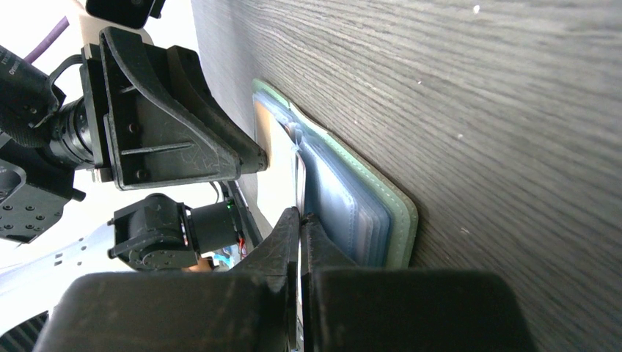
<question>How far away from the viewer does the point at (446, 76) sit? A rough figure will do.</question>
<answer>7cm, roughly.</answer>
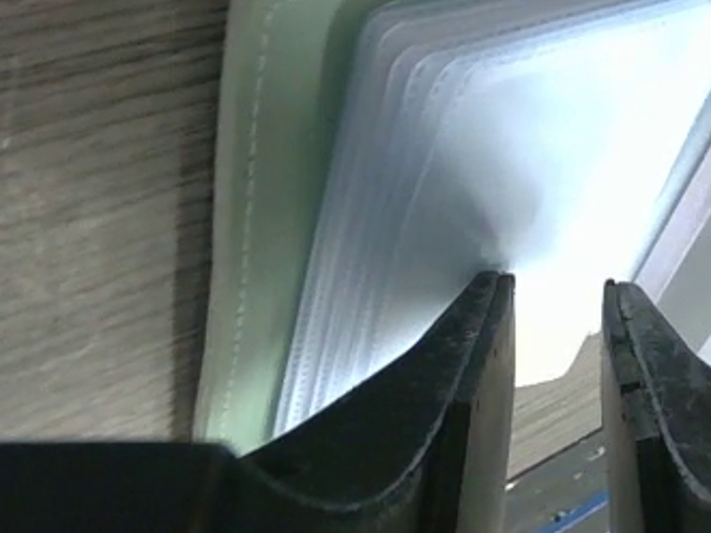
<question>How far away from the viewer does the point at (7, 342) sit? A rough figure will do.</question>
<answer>12cm, roughly.</answer>
